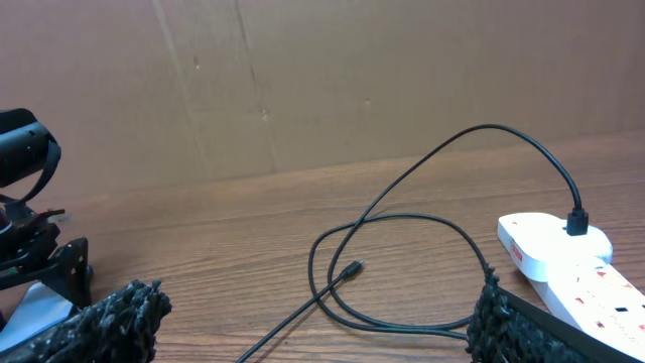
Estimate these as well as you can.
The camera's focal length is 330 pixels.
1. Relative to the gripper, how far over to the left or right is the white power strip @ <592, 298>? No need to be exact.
Right by 21cm.
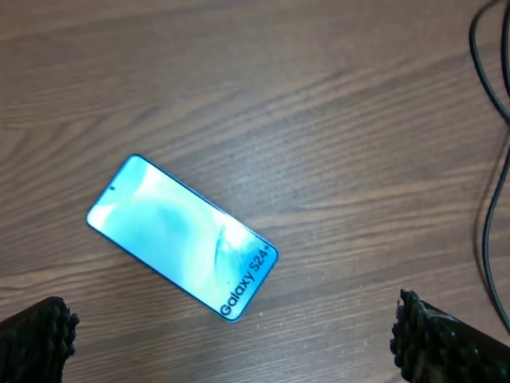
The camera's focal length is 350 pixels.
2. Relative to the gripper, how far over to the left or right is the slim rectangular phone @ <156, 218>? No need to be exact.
Left by 7cm.
